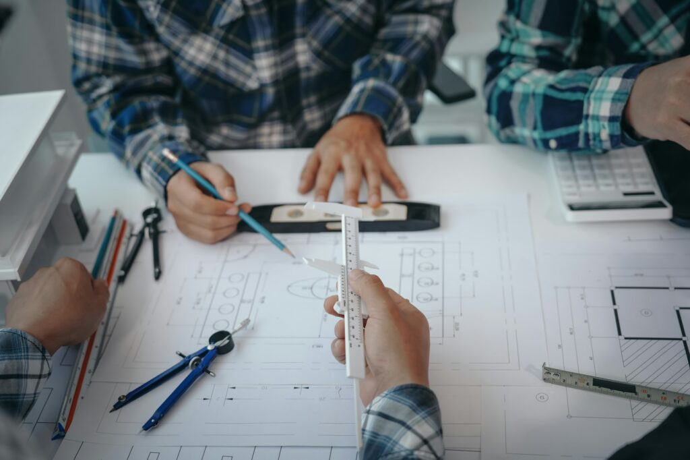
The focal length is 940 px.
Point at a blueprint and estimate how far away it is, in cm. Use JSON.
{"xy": [300, 336], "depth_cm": 91.4}
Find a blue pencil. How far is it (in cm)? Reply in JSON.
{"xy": [218, 197], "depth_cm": 103.6}
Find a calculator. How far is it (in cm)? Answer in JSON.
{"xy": [608, 187], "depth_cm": 100.8}
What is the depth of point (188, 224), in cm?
102.5
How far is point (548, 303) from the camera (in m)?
0.914
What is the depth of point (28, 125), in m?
0.979
